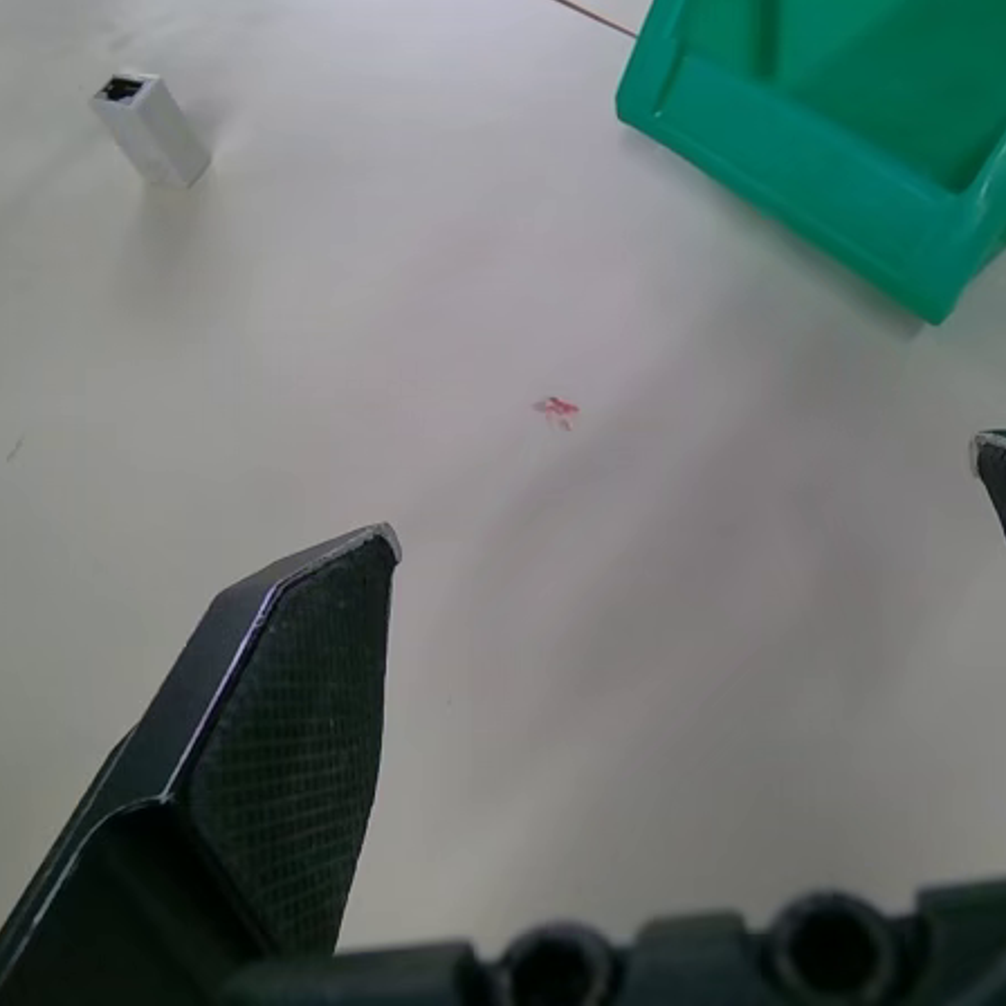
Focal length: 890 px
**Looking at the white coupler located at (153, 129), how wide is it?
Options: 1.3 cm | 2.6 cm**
2.6 cm

